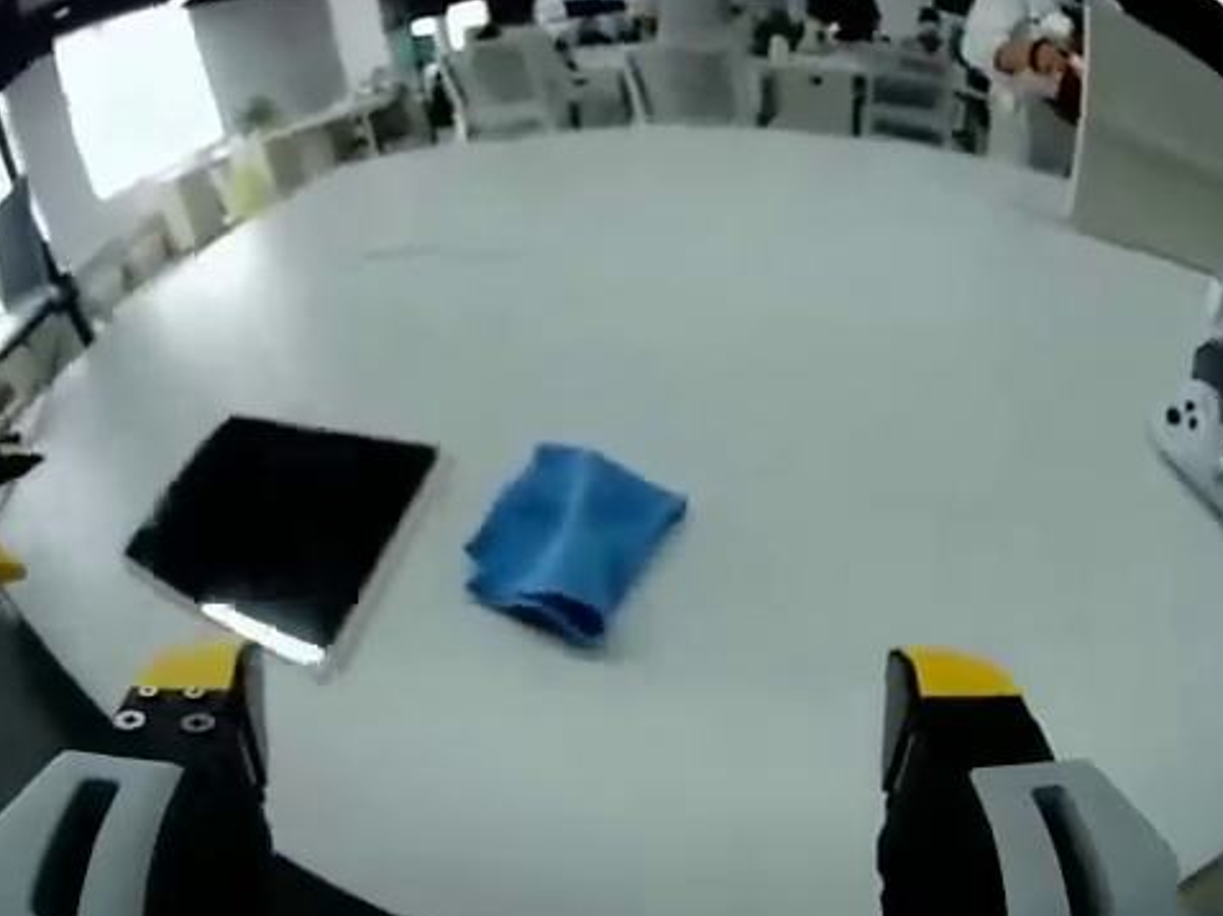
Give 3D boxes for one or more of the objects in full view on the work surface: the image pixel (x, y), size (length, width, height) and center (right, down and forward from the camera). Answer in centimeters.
blue cloth: [564, 543]; [9.8, 8.8, 3.2]; [-2.3, 3.8, 26.8] cm

